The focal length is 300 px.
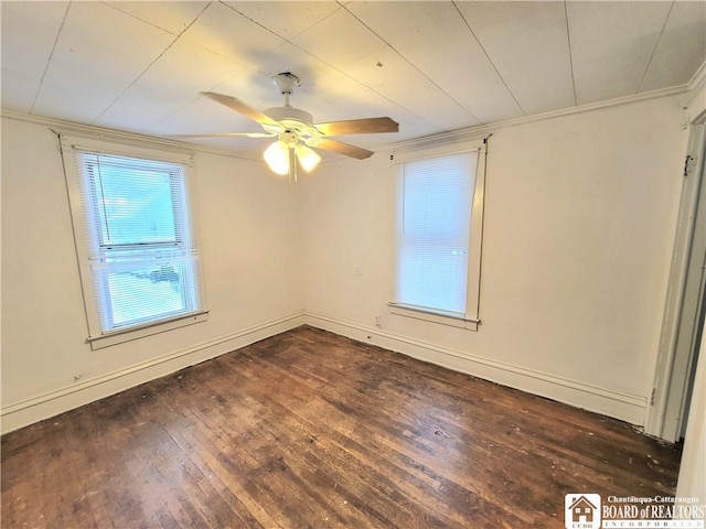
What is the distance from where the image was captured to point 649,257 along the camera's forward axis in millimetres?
2094

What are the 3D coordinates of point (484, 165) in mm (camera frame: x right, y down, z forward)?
(1196, -896, 2678)

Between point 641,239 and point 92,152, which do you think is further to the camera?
point 92,152

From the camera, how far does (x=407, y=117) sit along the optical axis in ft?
7.87

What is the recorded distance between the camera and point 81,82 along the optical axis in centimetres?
174

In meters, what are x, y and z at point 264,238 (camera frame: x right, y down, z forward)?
(-1.17, -0.34, 3.88)

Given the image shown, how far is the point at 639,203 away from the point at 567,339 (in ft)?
3.76

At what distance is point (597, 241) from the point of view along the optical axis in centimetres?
225

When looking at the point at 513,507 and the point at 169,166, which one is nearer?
the point at 513,507

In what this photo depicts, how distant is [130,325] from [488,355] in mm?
3466

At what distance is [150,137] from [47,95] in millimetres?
930

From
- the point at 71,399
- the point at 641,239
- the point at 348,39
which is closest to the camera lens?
the point at 348,39

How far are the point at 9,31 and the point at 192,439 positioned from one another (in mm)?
2460

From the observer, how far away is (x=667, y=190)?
1999 millimetres

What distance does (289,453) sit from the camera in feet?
6.57

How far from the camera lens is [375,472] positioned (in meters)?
1.84

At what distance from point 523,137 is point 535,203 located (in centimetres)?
57

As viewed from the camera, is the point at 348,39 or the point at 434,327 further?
the point at 434,327

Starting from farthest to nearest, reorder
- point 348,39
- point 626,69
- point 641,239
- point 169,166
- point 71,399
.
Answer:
point 169,166 > point 71,399 > point 641,239 > point 626,69 > point 348,39

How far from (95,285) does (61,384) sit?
838 mm

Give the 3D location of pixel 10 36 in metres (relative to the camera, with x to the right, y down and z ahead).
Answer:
(-1.50, -1.00, 1.29)

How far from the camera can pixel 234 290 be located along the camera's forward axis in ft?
11.9

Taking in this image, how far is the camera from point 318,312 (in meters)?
4.32
